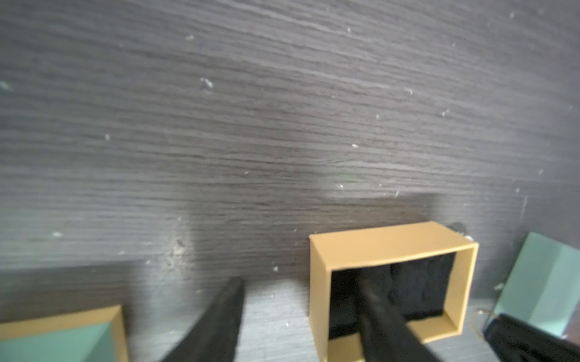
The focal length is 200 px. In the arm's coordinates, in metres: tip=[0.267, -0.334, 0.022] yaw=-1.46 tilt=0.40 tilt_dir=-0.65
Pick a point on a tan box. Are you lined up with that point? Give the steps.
Tan box: pixel (373, 246)
Spot straight below the gripper: (292, 278)
Offset right in the picture ~ 0.033 m
Offset up in the picture ~ 0.022 m
Picture right, in the arm's axes = (cos(yaw), sin(yaw)) = (cos(-1.46), sin(-1.46)) = (0.111, -0.994)
Picture up, in the arm's axes = (-sin(yaw), cos(yaw)) = (0.994, 0.111)
Move = offset right * picture right + offset up * picture up = 0.033 * (0.111, -0.994) + 0.022 * (0.994, 0.111) = (0.026, -0.030) m
Target = tip + move = (0.267, -0.334) + (0.026, -0.030) = (0.293, -0.364) m
Length of the move = sqrt(0.026**2 + (-0.030)**2) = 0.040 m
Lined up (within 0.02 m)? 0.040 >= 0.02, so no
